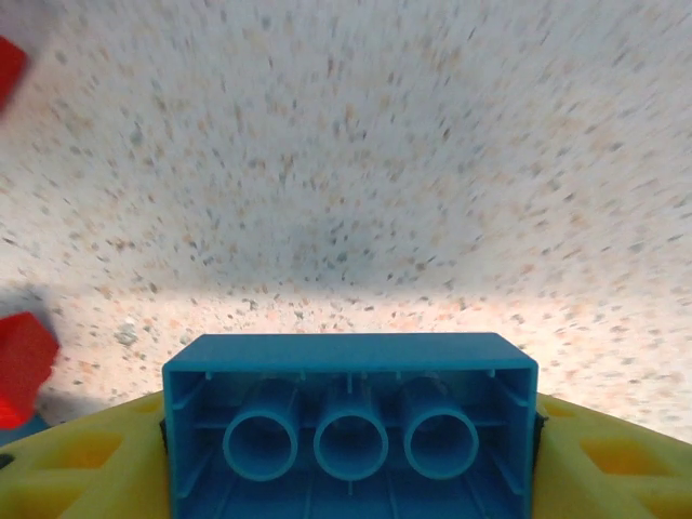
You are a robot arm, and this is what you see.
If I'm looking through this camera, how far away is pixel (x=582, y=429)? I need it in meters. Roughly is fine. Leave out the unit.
0.07
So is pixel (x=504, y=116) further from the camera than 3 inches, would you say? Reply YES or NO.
YES
